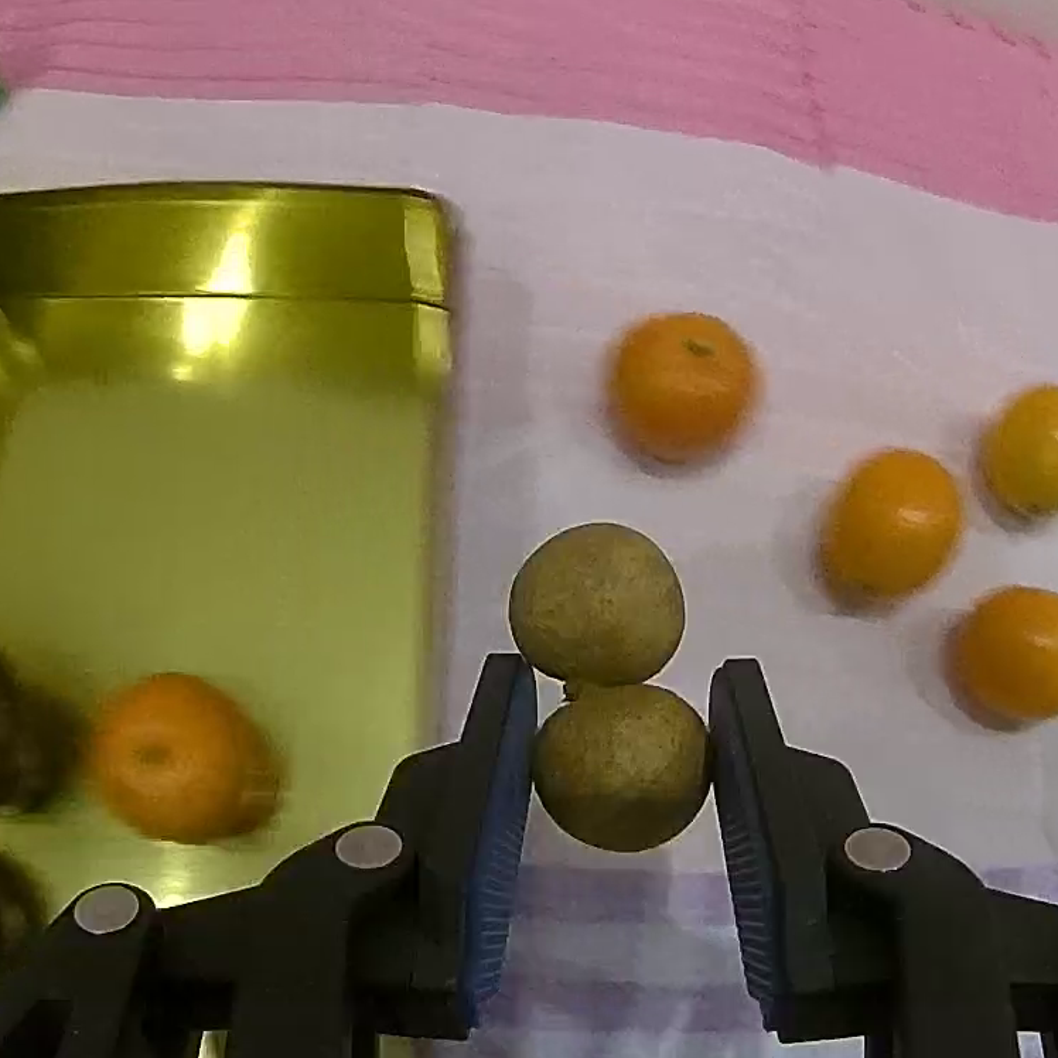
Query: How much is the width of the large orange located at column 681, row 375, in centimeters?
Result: About 3.8 cm.
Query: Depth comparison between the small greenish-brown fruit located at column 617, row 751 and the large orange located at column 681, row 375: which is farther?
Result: The large orange.
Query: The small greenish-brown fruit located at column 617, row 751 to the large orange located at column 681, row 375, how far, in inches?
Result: About 5.0 in.
